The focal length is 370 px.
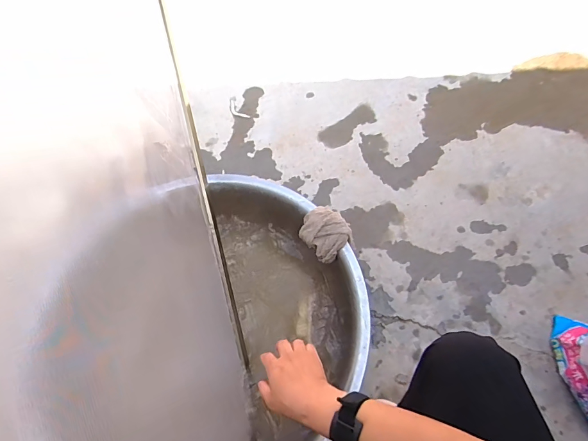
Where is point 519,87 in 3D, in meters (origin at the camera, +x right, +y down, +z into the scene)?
(0.779, -0.458, 1.225)

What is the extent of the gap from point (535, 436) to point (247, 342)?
0.556 m

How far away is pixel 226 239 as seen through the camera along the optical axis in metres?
0.935

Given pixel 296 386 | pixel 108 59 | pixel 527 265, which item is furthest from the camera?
pixel 527 265

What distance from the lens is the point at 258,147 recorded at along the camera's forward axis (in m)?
1.183

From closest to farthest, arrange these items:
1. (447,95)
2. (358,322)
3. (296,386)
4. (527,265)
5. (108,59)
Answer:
(296,386)
(358,322)
(108,59)
(527,265)
(447,95)

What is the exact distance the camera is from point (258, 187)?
0.863m

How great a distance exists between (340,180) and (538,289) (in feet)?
1.897

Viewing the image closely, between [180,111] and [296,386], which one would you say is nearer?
[296,386]

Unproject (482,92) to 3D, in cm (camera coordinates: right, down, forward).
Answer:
(66.0, -44.7, 124.9)

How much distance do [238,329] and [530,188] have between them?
865 millimetres

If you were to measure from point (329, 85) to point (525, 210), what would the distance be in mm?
762

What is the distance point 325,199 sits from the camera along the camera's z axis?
104.8cm

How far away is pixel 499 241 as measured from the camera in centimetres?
90.4

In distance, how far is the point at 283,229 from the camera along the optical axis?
926mm

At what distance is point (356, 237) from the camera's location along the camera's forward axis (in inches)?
37.89

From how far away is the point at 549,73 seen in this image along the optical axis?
4.078 feet

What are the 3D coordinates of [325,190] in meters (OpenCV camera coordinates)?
(0.094, -0.086, 1.063)

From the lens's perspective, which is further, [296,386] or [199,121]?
[199,121]

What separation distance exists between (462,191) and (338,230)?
0.471 m

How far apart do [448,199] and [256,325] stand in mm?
611

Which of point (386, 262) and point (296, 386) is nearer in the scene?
point (296, 386)

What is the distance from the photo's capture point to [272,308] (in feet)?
2.726
